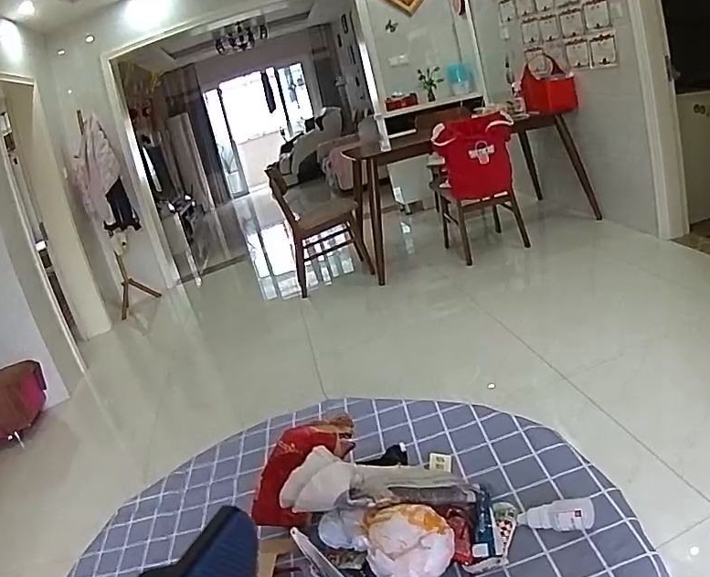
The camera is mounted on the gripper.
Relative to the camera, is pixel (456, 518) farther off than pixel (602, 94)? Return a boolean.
false

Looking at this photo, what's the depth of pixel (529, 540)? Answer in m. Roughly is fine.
0.4 m

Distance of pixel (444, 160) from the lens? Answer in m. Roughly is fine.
2.9 m

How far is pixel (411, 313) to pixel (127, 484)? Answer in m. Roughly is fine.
1.5 m

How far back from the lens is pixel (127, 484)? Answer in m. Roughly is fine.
2.0 m

